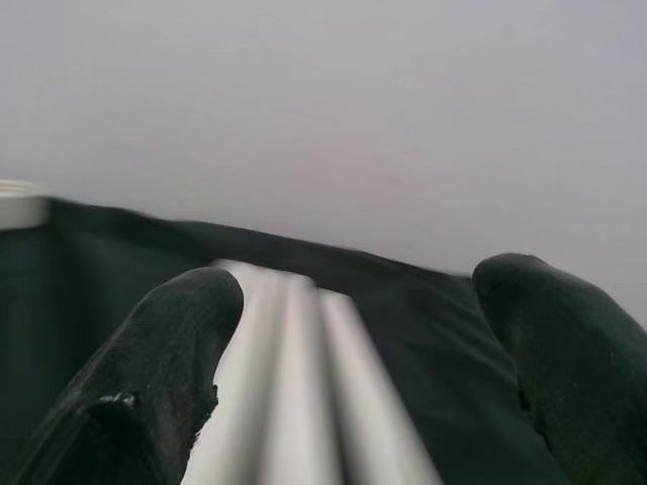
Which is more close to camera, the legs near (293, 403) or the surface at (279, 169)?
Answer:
The legs near (293, 403)
